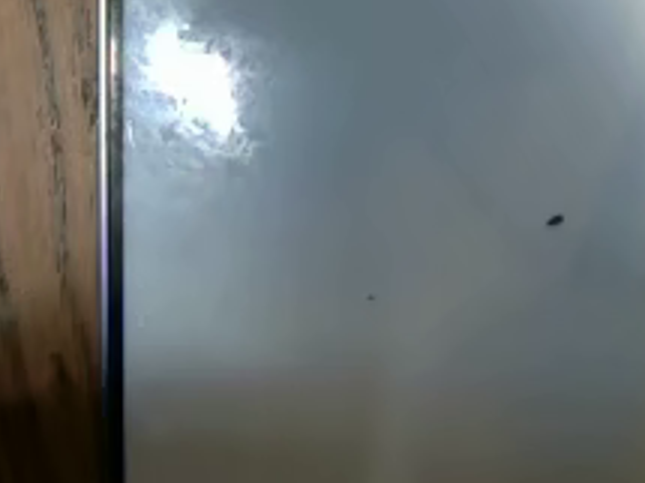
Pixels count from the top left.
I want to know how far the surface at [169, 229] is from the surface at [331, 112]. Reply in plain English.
The actual distance between the surface at [169, 229] and the surface at [331, 112] is close to 2 centimetres.
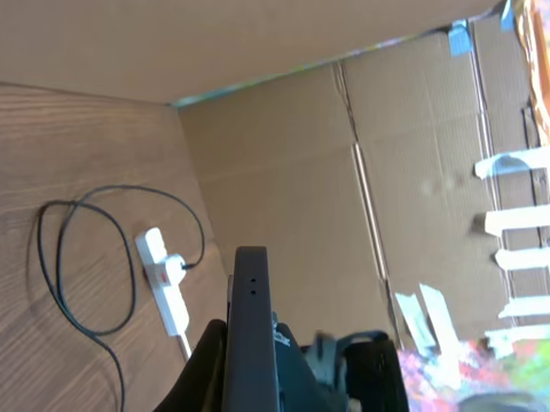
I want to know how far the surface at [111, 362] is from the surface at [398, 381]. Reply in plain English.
The actual distance between the surface at [111, 362] and the surface at [398, 381] is close to 43 centimetres.
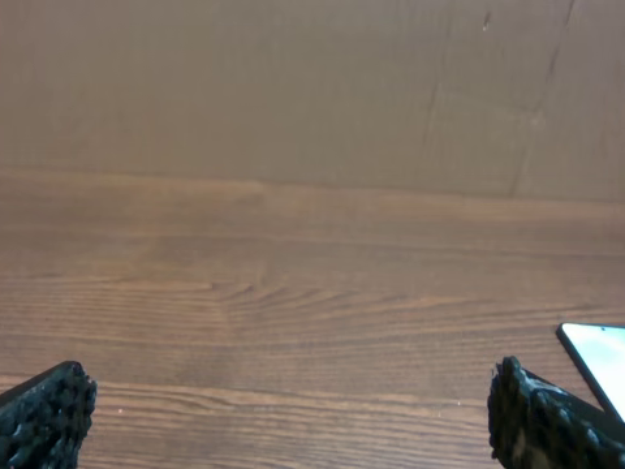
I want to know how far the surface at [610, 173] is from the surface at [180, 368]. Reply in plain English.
The actual distance between the surface at [610, 173] and the surface at [180, 368] is close to 65 centimetres.
